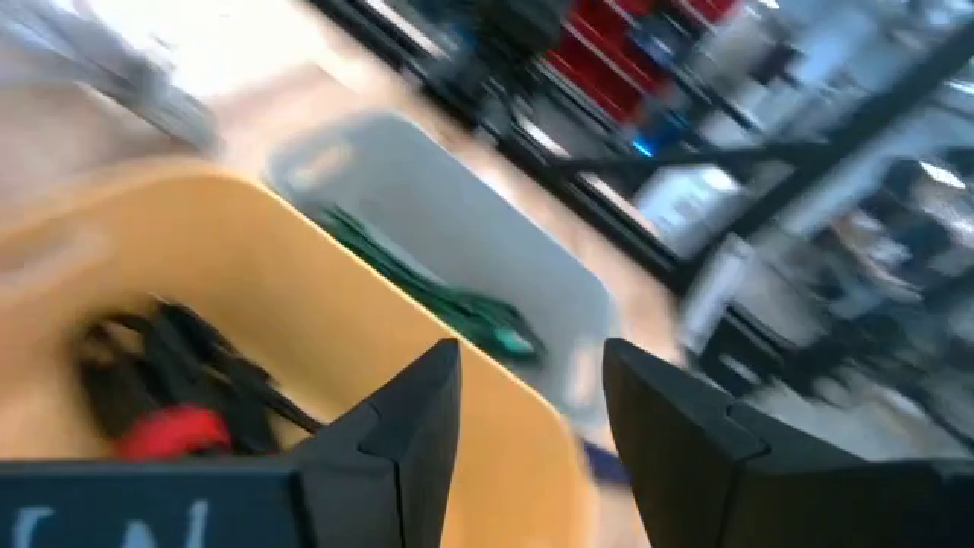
In the wrist camera image, pointing straight at the white bin located at [370, 166] requires the gripper to move up.
In the gripper frame, the vertical correction needed to align with the yellow bin located at [174, 230] is 0.8 centimeters up.
With the gripper as reference, the white bin located at [370, 166] sits to the left.
To bring the tool in line with the yellow bin located at [174, 230], nudge it left.
